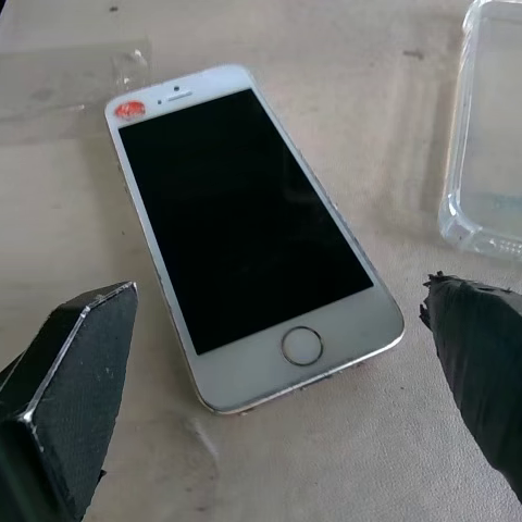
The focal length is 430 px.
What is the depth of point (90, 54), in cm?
17.4
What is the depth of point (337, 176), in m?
0.136
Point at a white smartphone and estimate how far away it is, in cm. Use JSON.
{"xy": [277, 299], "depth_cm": 11.1}
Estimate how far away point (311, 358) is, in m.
0.106
